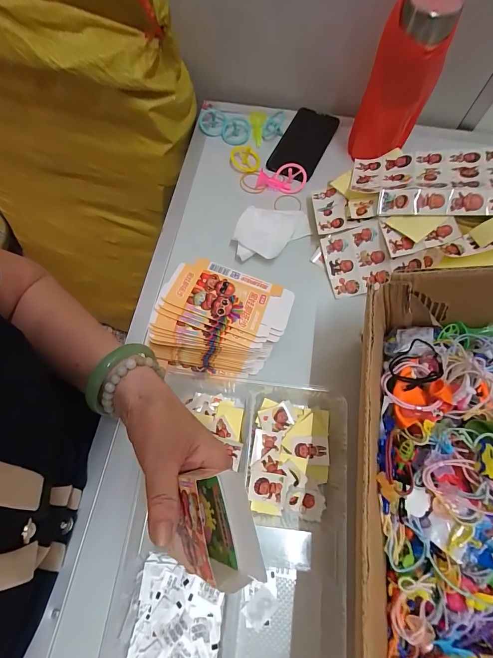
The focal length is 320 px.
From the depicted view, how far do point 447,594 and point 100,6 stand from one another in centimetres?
80.4

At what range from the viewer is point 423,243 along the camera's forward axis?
39.1 cm

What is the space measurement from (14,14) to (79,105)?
0.113m

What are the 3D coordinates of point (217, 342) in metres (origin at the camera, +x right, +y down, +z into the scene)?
(-0.033, 0.016, 0.364)

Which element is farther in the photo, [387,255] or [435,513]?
[387,255]

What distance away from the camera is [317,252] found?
0.454 meters

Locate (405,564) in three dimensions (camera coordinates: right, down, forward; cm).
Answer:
(13.6, 20.1, 27.1)

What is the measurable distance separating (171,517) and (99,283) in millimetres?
793

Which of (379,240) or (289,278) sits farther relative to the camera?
(289,278)

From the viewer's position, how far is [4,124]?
55.0 cm

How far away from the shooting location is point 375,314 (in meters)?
0.284

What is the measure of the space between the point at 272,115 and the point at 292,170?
13.9 centimetres

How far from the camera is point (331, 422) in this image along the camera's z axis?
0.369 metres

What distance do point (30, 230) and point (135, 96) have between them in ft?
1.692

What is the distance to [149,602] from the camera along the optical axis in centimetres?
30.9

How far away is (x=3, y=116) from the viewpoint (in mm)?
536

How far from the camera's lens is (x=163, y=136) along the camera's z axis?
1.673 ft

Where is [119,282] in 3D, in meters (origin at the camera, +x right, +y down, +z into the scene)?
(-0.345, -0.127, 0.861)

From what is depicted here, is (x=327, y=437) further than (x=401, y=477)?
Yes

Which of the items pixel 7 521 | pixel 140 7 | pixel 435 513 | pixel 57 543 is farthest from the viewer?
pixel 140 7

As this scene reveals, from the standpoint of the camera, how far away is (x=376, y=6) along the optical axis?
17.57 inches

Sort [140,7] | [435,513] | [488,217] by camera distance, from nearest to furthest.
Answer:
[435,513] → [488,217] → [140,7]

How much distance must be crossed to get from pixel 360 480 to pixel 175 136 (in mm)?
564
